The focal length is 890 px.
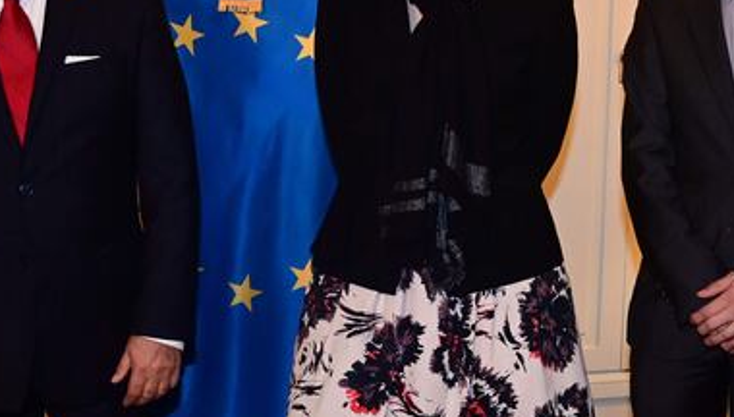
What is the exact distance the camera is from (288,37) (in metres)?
2.21

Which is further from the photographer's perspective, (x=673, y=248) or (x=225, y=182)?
(x=225, y=182)

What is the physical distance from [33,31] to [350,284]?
757 mm

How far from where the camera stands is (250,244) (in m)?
2.26

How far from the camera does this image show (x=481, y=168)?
1653mm

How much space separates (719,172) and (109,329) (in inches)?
48.0

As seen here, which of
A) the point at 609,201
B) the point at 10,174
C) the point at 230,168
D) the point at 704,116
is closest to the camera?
the point at 10,174

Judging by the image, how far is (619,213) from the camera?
295 cm

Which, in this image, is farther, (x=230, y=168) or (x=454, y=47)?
(x=230, y=168)

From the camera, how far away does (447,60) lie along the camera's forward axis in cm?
165

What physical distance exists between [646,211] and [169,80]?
1.00m

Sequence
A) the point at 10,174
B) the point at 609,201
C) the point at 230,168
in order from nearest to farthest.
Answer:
1. the point at 10,174
2. the point at 230,168
3. the point at 609,201

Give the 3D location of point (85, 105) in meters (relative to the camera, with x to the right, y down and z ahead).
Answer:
(-0.51, -0.18, 1.55)

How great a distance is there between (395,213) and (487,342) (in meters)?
0.30

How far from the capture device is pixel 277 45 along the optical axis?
220 cm

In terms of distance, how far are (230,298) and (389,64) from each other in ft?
2.87

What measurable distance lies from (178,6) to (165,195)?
77 centimetres

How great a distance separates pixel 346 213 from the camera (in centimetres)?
172

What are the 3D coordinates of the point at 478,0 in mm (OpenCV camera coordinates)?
(210, -397, 1687)

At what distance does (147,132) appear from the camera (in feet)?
5.34

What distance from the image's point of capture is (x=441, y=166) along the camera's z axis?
65.5 inches

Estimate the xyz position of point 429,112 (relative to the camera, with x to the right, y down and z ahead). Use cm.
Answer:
(11, -18, 166)
